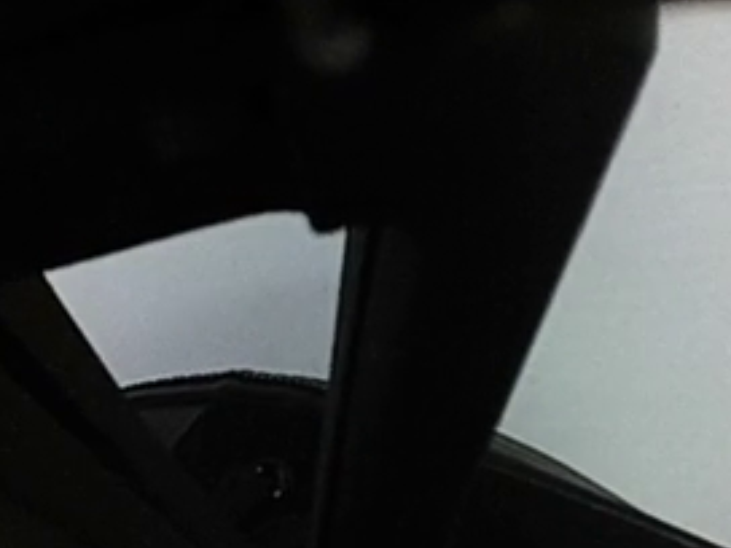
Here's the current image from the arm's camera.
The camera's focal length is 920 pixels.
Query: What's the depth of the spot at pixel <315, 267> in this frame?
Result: about 23.8 cm
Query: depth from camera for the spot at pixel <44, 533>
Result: about 6.5 cm
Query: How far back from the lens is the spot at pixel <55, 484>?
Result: about 6.7 cm
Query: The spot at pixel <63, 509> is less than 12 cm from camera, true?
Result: yes
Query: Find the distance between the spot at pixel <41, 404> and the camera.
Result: about 7.0 cm
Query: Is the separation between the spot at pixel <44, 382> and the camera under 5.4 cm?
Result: no
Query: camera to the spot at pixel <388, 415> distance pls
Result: about 6.3 cm
